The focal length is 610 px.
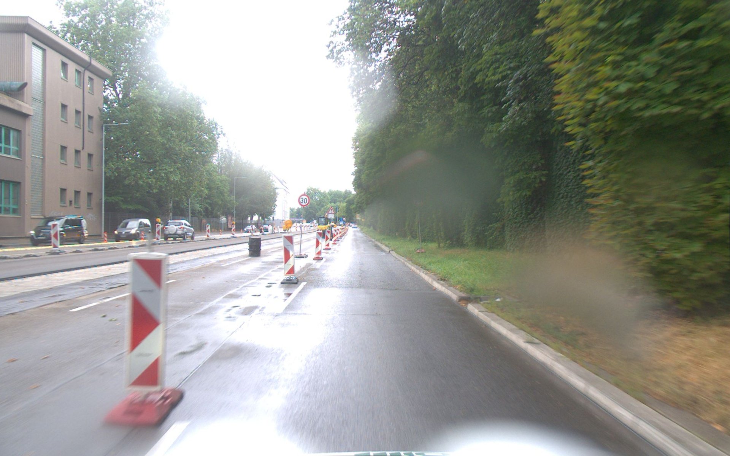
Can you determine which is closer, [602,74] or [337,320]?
[602,74]

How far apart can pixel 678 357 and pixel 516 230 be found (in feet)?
59.9

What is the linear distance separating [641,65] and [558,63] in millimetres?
1289

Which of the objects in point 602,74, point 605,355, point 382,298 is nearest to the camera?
point 605,355

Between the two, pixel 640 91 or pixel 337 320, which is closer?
pixel 640 91

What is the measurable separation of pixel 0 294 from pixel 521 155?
15.3 m

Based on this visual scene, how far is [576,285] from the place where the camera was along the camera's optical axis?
12.6m

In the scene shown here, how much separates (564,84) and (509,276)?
828 cm

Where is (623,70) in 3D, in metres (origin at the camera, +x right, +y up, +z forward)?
(2.94, 1.70, 7.15)

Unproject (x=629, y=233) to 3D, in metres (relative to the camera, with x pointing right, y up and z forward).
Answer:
(3.15, -0.11, 7.51)

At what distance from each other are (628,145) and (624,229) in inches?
52.9

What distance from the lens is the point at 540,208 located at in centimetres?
2327

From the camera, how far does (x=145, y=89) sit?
201 feet

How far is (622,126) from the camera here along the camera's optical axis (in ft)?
25.0

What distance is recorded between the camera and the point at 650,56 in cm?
672

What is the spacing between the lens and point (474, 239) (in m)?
28.6

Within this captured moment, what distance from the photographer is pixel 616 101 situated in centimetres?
699

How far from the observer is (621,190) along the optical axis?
7751 millimetres

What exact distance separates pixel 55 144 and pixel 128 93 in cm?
1791

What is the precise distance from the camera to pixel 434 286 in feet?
52.4

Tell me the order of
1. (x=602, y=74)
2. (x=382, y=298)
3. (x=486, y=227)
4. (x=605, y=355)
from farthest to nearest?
(x=486, y=227)
(x=382, y=298)
(x=602, y=74)
(x=605, y=355)

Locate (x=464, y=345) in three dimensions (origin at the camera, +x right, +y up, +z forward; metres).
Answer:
(1.21, -1.51, 7.98)

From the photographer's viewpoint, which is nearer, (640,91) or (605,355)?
(605,355)
